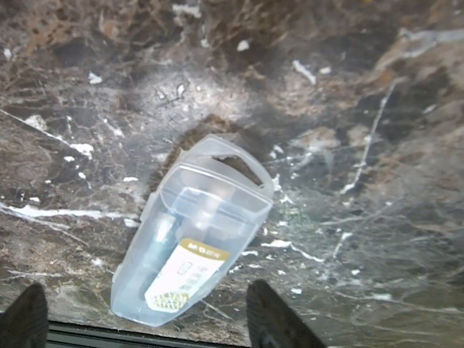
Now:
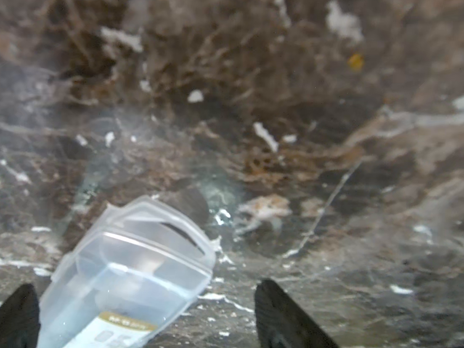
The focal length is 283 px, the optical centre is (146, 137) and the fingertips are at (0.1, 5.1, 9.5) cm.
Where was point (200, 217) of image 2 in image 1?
[258, 155]
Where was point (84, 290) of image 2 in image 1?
[166, 225]
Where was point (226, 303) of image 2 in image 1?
[293, 251]
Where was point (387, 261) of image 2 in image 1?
[452, 191]
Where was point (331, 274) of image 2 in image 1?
[394, 210]
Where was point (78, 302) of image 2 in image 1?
[161, 238]
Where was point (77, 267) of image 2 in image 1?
[161, 200]
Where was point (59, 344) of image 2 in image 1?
[147, 282]
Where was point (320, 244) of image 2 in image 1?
[375, 176]
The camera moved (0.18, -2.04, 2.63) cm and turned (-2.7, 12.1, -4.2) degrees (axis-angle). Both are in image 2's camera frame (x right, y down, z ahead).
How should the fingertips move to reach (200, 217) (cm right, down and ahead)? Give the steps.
In image 1: (258, 155)
Lens distortion: small
Corrected for the turn = (258, 155) rotated by (2.7, -12.1, 4.2) degrees = (192, 147)
Parallax in y = 147 − 217 = -70 px
Pixels from centre = 147 − 137 = 10 px
Depth = (focal length × move down − pixels from centre × move ahead) ÷ parallax = (283 × (-2.04) − 10 × 2.63) ÷ (-70) = (-577.32 − 26.3) ÷ (-70) = -603.62 ÷ (-70) = 8.6 cm
Right of the camera = (x − centre x) × depth ÷ focal length = (200 − 146) × 8.6 ÷ 283 = 1.6 cm
Down from the camera = (y − centre y) × depth ÷ focal length = (217 − 137) × 8.6 ÷ 283 = 2.4 cm
Offset = (right, down, depth) − fingertips = (1.6, 2.4, 8.6) − (0.1, 5.1, 9.5) = (1.5, -2.7, -0.9) cm
Between the fingers? no
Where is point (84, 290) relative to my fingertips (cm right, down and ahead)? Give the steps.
In image 1: (166, 225)
Lens distortion: small
Corrected for the turn = (166, 225) rotated by (2.7, -12.1, 4.2) degrees = (100, 210)
Parallax in y = 210 − 290 = -80 px
Pixels from centre = 210 − 137 = 73 px
Depth = (focal length × move down − pixels from centre × move ahead) ÷ parallax = (283 × (-2.04) − 73 × 2.63) ÷ (-80) = (-577.32 − 191.99) ÷ (-80) = -769.31 ÷ (-80) = 9.6 cm
Right of the camera ≈ -2.1 cm
Down from the camera ≈ 4.9 cm
Offset = (right, down, depth) − fingertips = (-2.1, 4.9, 9.6) − (0.1, 5.1, 9.5) = (-2.2, -0.2, 0.1) cm
Between the fingers? maybe
